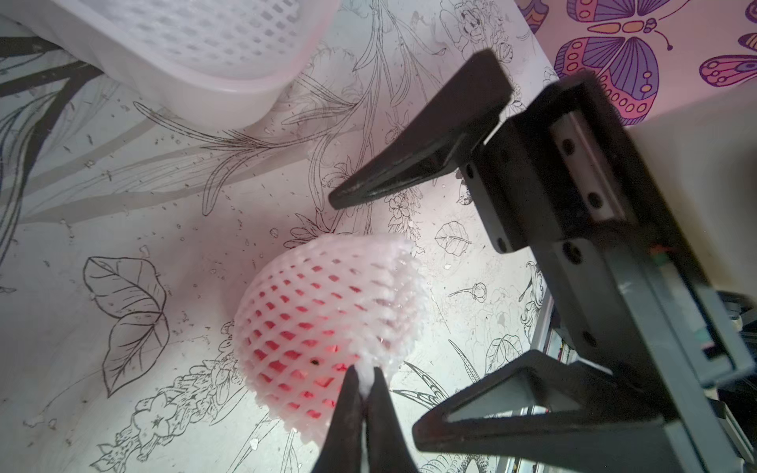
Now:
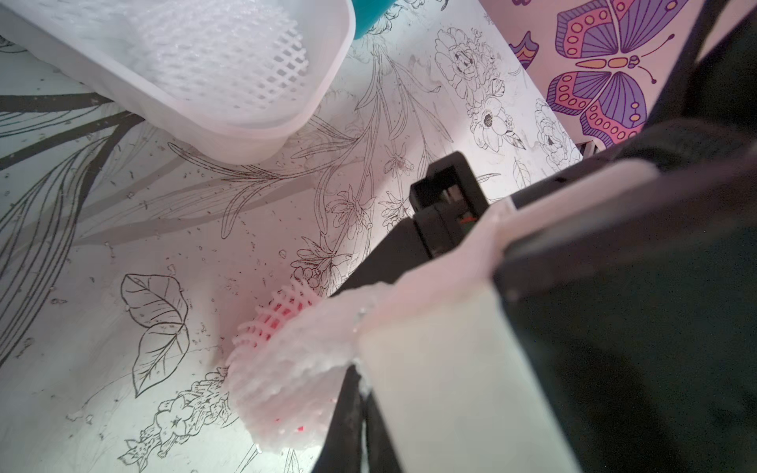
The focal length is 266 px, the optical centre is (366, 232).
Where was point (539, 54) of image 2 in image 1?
[548, 17]
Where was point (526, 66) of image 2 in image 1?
[535, 31]
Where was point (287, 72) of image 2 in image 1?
[274, 16]
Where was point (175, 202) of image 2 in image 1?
[145, 173]
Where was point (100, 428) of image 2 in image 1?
[67, 433]
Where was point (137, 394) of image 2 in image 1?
[110, 393]
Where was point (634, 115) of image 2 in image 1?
[645, 85]
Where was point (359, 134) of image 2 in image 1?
[358, 99]
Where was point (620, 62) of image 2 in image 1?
[635, 26]
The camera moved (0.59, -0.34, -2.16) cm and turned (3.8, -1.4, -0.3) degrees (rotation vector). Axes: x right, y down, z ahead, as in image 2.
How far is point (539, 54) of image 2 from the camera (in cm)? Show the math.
In image 1: (548, 17)
Lens distortion: small, but non-square pixels can throw off triangulation
Estimated depth: about 47.2 cm
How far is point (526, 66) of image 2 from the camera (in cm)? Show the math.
In image 1: (535, 31)
Lens distortion: small, but non-square pixels can throw off triangulation
Estimated depth: about 49.3 cm
